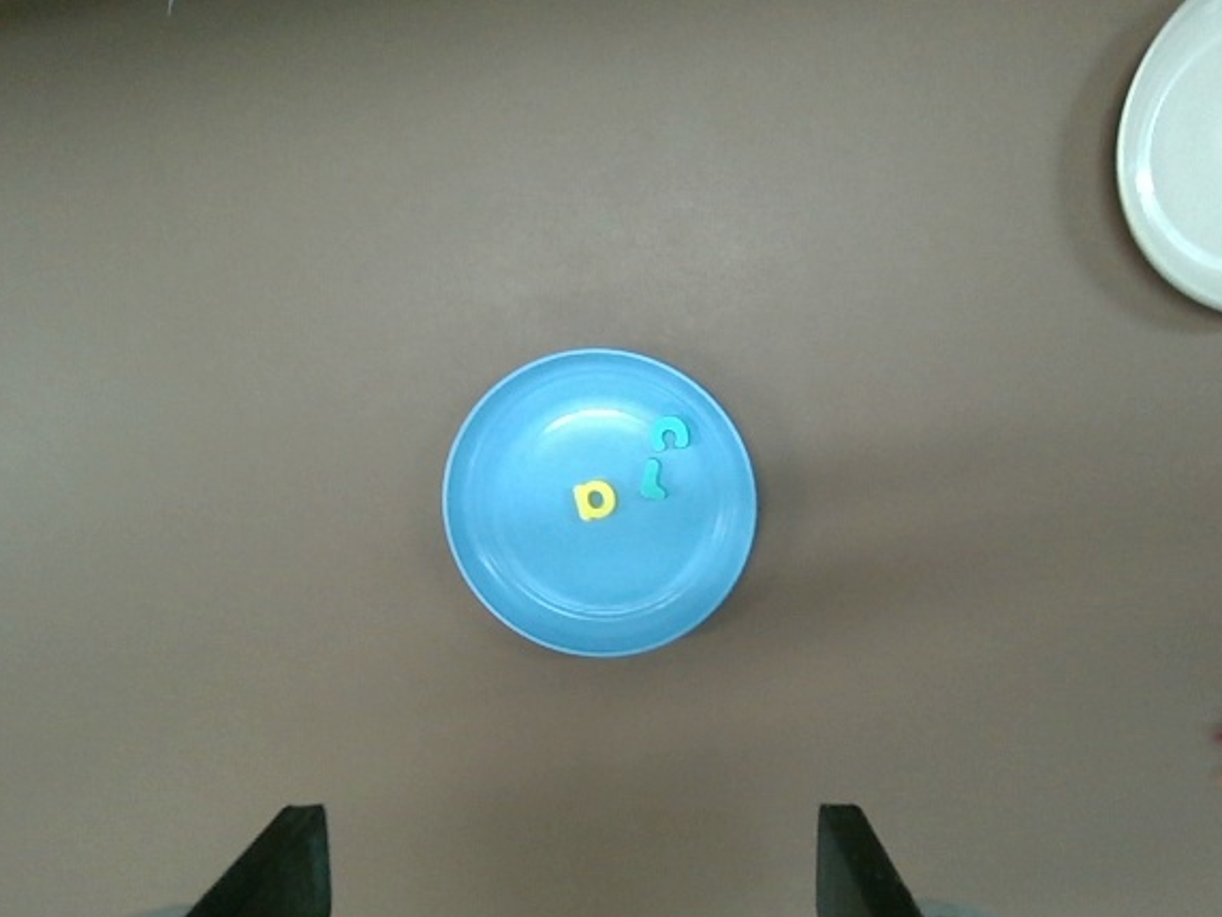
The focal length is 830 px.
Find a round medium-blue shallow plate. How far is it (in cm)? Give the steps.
Pixel: (580, 599)
Edge pixels: (443, 503), (757, 503)
Size in pixels = 757 - 443 = 314 px
Actual size ≈ 19.9 cm
Depth = focal length · actual size / size in pixels = 830 · 19.9 / 314 = 52.6 cm
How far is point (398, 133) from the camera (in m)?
0.510
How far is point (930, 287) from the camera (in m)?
0.513
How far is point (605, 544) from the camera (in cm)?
54.5
